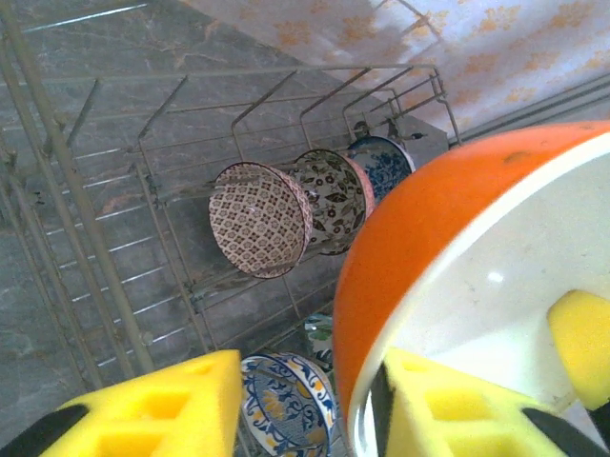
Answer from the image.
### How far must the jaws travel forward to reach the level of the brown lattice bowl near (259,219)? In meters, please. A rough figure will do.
The brown lattice bowl near (259,219): 0.31 m.

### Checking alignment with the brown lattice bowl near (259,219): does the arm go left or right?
Left!

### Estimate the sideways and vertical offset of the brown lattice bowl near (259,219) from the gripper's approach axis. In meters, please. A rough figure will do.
It's 0.05 m to the left and 0.10 m down in the gripper's frame.

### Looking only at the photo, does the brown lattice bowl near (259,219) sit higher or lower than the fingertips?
The brown lattice bowl near (259,219) is higher in the photo.

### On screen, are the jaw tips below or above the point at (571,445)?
The jaw tips appear above the point at (571,445) in the frame.

